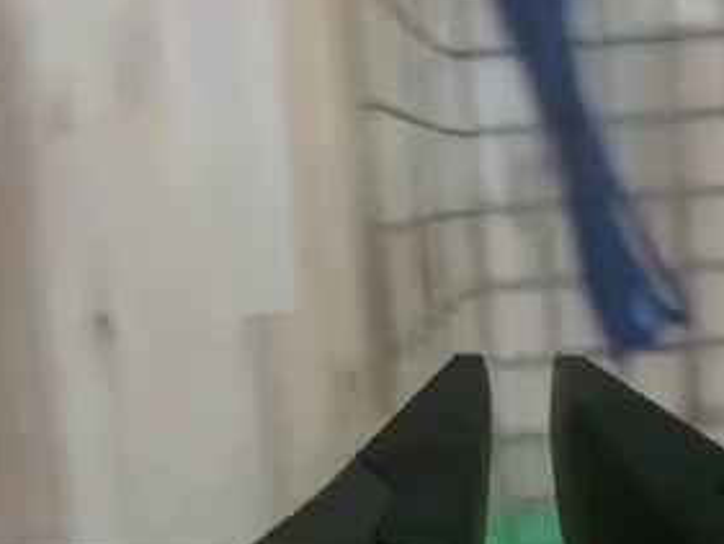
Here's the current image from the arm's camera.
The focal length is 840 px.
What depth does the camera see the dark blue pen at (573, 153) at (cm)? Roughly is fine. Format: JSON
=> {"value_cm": 30}
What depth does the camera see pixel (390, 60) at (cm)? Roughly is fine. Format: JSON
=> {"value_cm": 30}
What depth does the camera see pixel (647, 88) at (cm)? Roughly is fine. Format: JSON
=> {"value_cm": 30}
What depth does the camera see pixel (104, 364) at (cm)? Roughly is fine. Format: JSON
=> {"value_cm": 32}
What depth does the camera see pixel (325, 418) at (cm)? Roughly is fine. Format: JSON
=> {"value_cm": 31}
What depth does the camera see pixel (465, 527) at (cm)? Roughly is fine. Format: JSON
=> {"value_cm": 7}
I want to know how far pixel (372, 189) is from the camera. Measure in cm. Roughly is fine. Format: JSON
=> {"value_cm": 30}
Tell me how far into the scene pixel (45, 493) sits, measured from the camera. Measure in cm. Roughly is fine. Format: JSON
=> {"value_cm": 32}
